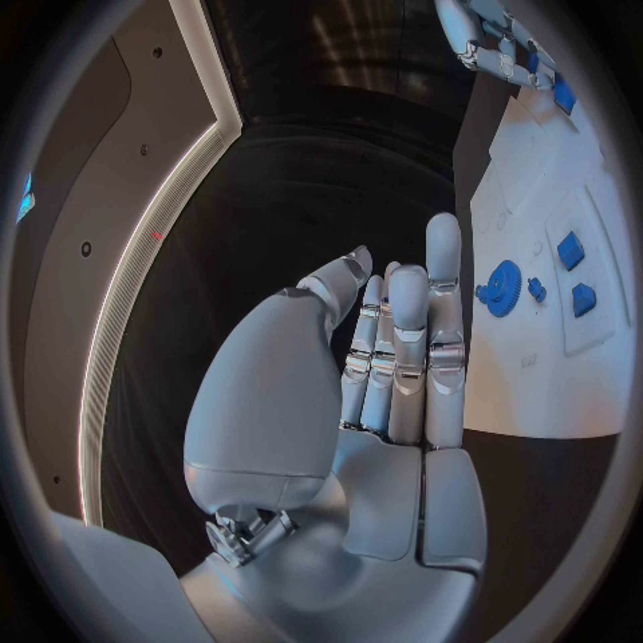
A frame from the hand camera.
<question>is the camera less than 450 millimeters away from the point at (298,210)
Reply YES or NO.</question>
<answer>NO.</answer>
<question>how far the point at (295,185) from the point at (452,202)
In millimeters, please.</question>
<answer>828</answer>
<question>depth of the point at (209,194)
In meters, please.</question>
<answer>1.037</answer>
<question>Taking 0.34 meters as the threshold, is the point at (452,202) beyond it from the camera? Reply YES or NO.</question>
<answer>YES.</answer>
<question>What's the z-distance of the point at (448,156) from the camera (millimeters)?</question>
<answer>818</answer>
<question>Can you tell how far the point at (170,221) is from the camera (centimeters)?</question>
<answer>101.7</answer>
